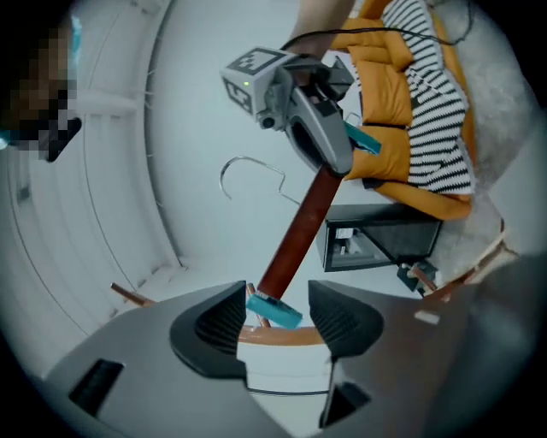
Input: Tell me the distance from the camera to point (246, 204).
[1] 4.46 m
[2] 2.26 m
[3] 1.15 m
Output: [3]
Input: distance from camera to point (209, 190)?
[1] 0.54 m
[2] 1.13 m
Output: [2]
Input: Quick one: point (235, 132) or point (232, 273), which is farther out from the camera?
[1] point (232, 273)
[2] point (235, 132)
Output: [1]
Input: Kindly provide the distance between point (235, 132) and point (190, 275).
[1] 0.84 m
[2] 1.62 m
Output: [2]
